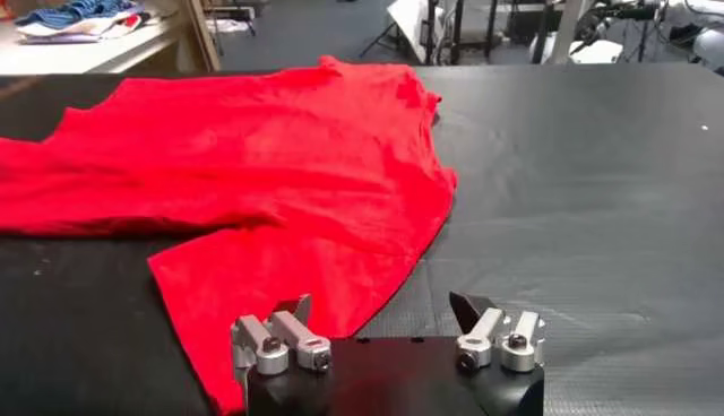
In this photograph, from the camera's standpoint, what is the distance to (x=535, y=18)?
3.39m

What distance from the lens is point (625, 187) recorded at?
357 millimetres

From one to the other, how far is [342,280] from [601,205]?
249 mm

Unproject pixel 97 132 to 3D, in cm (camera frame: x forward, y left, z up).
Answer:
(47.3, 34.2, 10.4)

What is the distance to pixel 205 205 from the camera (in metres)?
0.34

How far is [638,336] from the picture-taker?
9.41 inches

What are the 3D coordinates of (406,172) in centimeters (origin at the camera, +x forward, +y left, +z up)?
(37.9, -4.3, 4.2)

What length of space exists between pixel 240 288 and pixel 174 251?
70 mm

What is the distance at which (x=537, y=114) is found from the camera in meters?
0.48

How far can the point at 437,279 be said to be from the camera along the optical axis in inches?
11.10

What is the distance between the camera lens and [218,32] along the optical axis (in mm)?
4225

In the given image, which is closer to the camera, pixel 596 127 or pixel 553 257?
pixel 553 257

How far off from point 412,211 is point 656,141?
1.015 ft

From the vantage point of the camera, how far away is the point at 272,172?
1.248ft

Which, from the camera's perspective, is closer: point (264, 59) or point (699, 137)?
point (699, 137)

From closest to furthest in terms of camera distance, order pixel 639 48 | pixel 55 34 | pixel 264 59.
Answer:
1. pixel 55 34
2. pixel 639 48
3. pixel 264 59

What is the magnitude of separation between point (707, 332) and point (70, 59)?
110.5cm

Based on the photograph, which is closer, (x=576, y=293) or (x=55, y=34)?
(x=576, y=293)

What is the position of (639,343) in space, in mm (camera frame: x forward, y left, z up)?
(236, -176, -83)

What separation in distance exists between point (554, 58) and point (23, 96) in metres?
1.72

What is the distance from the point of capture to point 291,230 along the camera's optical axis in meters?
0.31

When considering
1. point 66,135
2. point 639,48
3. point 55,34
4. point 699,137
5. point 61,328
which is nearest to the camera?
point 61,328

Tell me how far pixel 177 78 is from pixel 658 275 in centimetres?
71.8
